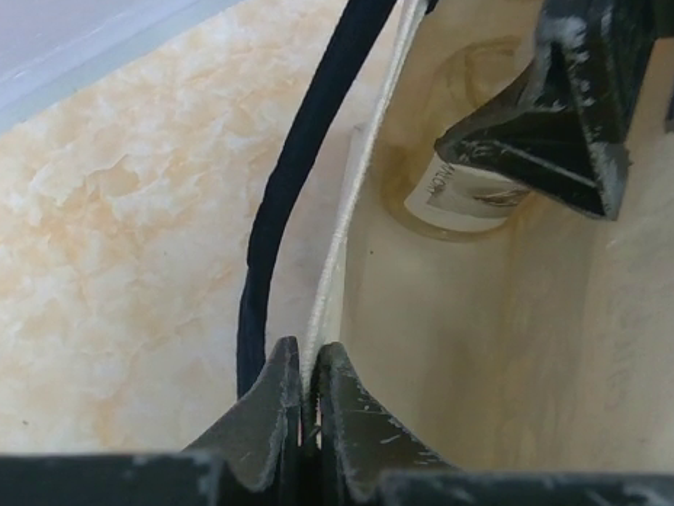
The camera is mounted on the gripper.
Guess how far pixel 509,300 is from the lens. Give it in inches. The camera is 15.5 inches from pixel 509,300.
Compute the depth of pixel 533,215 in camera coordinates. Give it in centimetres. Its depth is about 38.2 centimetres.
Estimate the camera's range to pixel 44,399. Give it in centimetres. The depth is 34.1 centimetres.
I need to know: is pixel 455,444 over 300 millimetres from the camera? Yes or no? Yes.
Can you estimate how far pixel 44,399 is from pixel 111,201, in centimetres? Just about 14.0 centimetres.
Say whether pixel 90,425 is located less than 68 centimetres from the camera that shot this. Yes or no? Yes.
